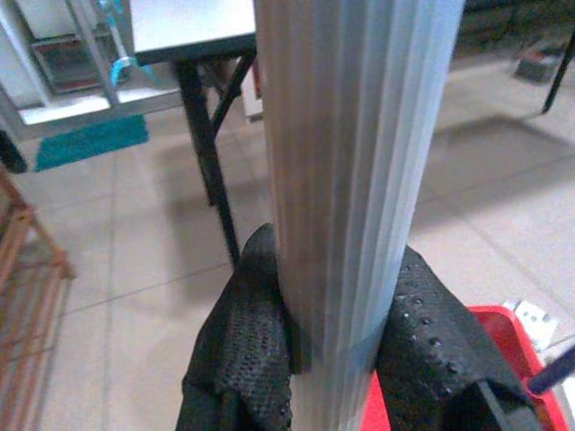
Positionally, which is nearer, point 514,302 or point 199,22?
point 199,22

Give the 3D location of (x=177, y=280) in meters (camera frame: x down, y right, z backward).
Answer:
(0.185, -0.315, -1.014)

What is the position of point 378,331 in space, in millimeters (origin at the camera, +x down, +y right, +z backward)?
(22, 16, -68)

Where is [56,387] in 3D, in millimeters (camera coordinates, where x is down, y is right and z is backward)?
(392, -530, -821)

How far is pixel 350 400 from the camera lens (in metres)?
0.086

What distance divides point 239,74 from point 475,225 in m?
0.862

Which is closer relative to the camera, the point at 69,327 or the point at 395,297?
the point at 395,297

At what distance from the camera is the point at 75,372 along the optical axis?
2.763 feet

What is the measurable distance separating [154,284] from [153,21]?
0.706m

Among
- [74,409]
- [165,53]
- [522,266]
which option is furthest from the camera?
[522,266]

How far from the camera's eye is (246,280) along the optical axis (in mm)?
68

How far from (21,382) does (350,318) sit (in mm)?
1049

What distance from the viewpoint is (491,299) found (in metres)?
0.910

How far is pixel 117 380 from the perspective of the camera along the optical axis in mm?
824

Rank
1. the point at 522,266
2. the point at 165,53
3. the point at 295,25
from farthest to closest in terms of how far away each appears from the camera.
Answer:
the point at 522,266 > the point at 165,53 > the point at 295,25

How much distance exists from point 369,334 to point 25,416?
100.9cm

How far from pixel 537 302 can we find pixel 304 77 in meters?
1.066

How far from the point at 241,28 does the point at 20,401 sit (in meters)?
0.905

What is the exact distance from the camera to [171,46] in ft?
1.413

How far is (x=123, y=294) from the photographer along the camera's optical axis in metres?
0.994

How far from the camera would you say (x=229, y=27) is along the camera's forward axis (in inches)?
18.43

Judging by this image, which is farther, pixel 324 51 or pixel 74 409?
pixel 74 409

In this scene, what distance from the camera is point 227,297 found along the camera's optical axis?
6.7 cm
